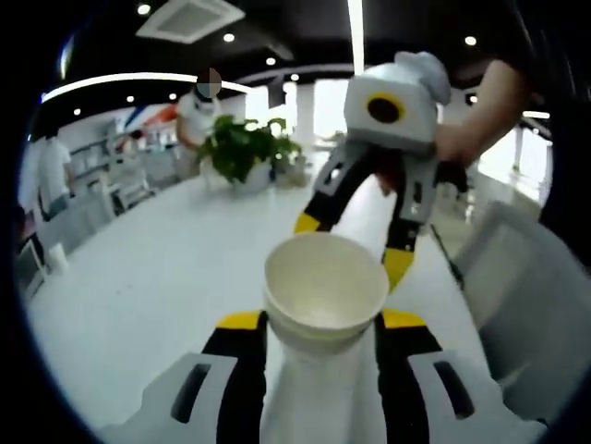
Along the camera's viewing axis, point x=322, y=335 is 8.8 centimetres out.
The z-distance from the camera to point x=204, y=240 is 39.0 centimetres.
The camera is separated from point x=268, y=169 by 71.7 centimetres.
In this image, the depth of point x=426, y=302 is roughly 24.0 centimetres.
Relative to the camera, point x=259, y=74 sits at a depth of 377.7 centimetres.
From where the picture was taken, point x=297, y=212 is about 52.1 centimetres away.
